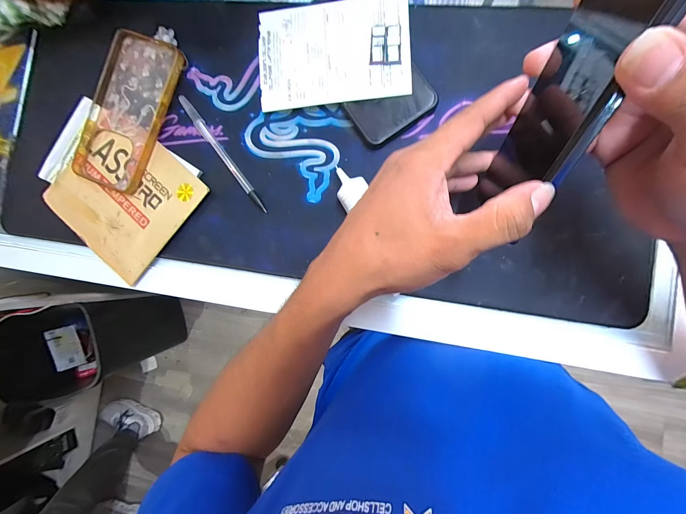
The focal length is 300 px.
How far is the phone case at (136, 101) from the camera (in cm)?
33.0
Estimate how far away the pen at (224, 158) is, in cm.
31.8
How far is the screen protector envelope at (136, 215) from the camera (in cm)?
32.9
